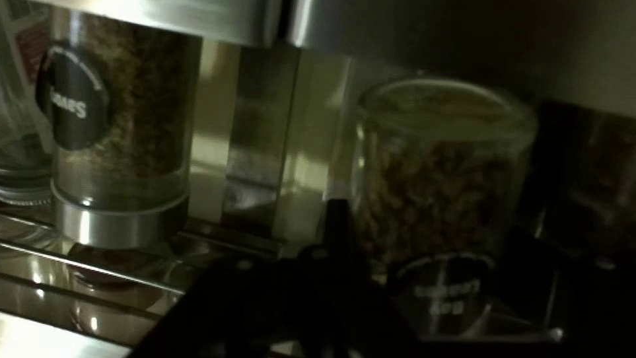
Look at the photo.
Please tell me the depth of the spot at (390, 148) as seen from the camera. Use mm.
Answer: The spot at (390, 148) sits about 123 mm away.
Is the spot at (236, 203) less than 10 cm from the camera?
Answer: no
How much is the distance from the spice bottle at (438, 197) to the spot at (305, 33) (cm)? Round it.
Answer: Around 5 cm.
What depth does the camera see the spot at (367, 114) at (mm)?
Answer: Close to 126 mm.
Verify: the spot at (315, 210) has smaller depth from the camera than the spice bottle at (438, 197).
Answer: no
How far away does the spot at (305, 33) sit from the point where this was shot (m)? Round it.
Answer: Estimated at 0.11 m.
